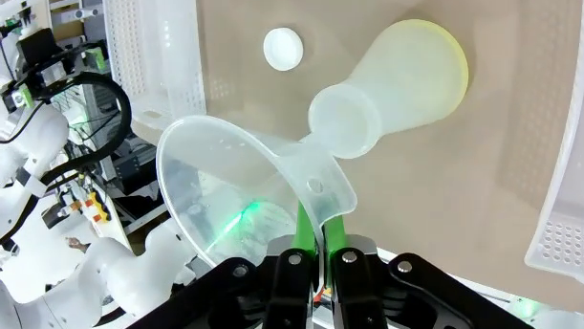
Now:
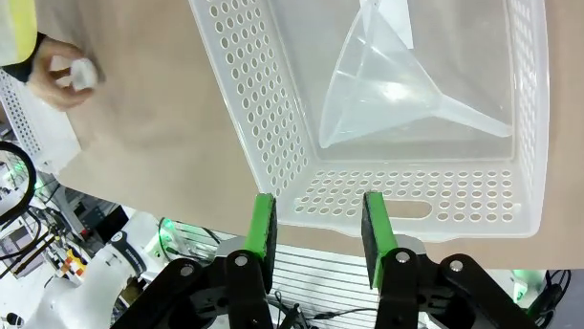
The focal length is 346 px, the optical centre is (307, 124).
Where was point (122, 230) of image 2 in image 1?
[199, 203]
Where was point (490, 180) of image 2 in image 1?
out of view
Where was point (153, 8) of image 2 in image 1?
[439, 8]
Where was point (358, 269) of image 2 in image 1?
hidden
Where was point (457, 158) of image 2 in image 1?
out of view
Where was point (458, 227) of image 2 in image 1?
out of view
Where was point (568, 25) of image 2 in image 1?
out of view
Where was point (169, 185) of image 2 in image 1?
hidden
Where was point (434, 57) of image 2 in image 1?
out of view
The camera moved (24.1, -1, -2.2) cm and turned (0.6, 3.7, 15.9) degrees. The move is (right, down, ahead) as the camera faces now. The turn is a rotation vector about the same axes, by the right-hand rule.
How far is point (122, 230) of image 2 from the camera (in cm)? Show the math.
In image 1: (199, 203)
Lens distortion: too large to triangulate
Depth ≈ 78.2 cm
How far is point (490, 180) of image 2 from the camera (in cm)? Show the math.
In image 1: out of view, so can't triangulate
Depth ≈ 24.4 cm
